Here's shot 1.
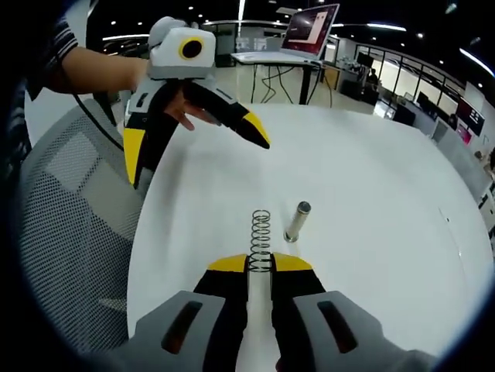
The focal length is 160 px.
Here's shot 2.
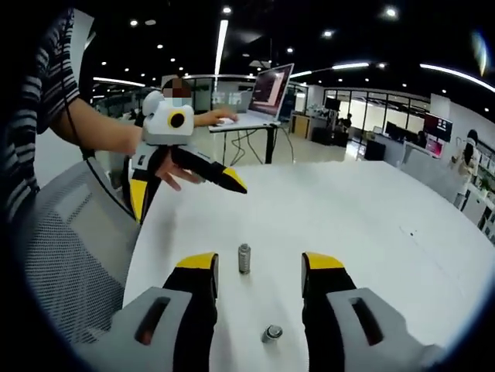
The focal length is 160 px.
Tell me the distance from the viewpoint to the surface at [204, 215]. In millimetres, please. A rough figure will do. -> 328 millimetres.
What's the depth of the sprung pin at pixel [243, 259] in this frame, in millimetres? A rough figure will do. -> That's 201 millimetres.
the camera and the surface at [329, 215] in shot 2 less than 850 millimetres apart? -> Yes
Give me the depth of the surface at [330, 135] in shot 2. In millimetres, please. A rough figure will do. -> I'd say 4438 millimetres.
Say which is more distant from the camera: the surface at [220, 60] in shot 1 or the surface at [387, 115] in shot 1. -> The surface at [220, 60] in shot 1 is more distant.
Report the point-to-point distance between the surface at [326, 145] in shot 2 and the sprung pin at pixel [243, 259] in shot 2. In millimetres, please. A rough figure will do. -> Looks like 5031 millimetres.
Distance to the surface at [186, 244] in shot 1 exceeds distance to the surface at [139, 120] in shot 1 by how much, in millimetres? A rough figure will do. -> The surface at [186, 244] in shot 1 is farther by 48 millimetres.
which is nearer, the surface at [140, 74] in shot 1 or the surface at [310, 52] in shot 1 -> The closer one is the surface at [140, 74] in shot 1.
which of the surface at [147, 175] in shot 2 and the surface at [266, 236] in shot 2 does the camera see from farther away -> The surface at [266, 236] in shot 2.
